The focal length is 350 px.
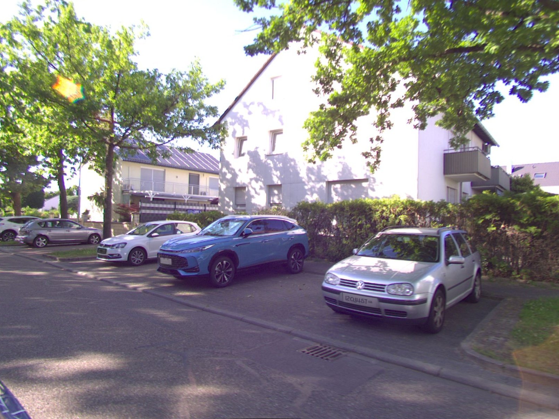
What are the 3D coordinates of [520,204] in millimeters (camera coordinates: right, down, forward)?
(5820, -109, 8650)

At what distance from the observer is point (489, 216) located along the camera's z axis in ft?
29.8

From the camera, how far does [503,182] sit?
20.5 metres

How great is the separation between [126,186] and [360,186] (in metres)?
21.3

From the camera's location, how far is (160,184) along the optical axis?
31.7 meters

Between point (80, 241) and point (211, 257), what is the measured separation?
14.7 metres

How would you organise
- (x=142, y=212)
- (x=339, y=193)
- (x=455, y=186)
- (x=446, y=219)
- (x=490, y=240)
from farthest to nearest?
(x=142, y=212), (x=455, y=186), (x=339, y=193), (x=446, y=219), (x=490, y=240)

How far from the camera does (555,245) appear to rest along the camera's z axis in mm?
8988

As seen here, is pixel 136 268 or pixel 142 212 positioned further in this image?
pixel 142 212

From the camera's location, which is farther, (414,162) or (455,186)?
(455,186)

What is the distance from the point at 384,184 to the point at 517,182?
600 inches

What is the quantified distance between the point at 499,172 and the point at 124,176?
88.2ft

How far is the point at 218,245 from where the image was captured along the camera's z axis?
311 inches

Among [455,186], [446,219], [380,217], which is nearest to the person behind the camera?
[446,219]

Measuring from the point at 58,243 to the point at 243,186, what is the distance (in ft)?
33.5

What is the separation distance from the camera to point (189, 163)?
115 ft

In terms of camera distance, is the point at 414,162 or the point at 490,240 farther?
the point at 414,162

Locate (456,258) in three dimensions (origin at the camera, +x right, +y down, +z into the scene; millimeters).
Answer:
(2766, 742, 5566)

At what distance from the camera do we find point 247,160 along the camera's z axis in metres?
18.7

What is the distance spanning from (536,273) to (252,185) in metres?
12.6

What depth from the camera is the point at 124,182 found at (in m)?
29.0

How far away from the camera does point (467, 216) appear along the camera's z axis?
9610 millimetres

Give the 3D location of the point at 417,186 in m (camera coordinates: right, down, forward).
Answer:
(5.10, -0.82, 13.12)
